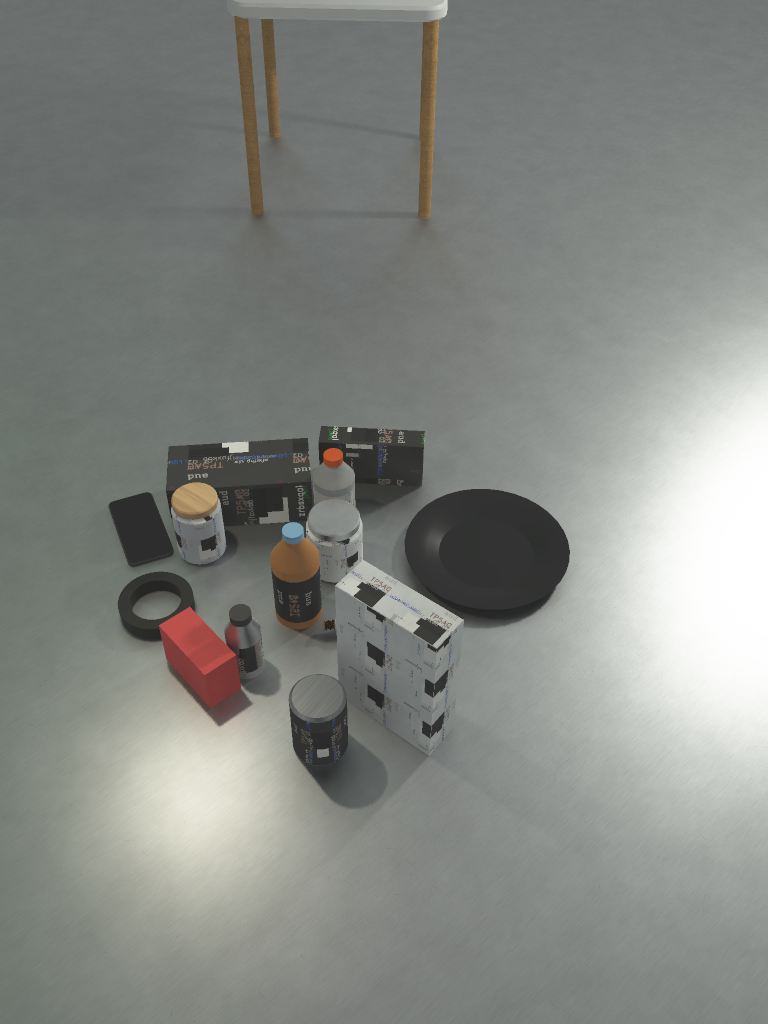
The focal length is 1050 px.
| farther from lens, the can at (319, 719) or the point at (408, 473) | the point at (408, 473) |
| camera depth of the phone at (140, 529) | 1.68 m |
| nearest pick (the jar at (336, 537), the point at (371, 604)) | the point at (371, 604) |
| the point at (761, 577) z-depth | 1.63 m |
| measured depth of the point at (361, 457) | 1.73 m |
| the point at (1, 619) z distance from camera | 1.56 m |
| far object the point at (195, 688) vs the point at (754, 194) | the point at (754, 194) |
